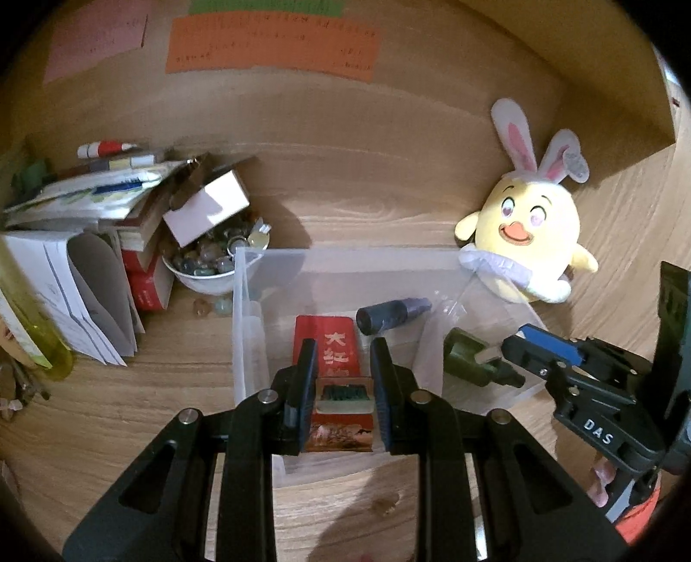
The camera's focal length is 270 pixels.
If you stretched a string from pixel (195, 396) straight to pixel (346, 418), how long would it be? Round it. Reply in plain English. The vector from pixel (195, 396) to pixel (346, 418) has a length of 0.12 metres.
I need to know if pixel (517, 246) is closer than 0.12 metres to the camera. nope
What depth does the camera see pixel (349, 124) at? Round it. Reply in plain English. The distance from the camera to pixel (349, 124) is 0.25 metres.
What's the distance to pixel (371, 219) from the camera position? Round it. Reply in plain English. Relative to the camera, pixel (371, 219) sits at a depth of 0.34 metres.
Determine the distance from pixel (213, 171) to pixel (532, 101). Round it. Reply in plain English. From pixel (213, 171) to pixel (532, 101) it is 0.43 metres.
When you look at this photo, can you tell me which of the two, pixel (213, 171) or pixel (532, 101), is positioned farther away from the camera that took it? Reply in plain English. Of the two, pixel (213, 171) and pixel (532, 101), the farther is pixel (532, 101).
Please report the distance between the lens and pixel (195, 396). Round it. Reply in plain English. From the lens, pixel (195, 396) is about 0.17 metres away.
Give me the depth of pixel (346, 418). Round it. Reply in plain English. The range from the camera to pixel (346, 418) is 0.16 metres.
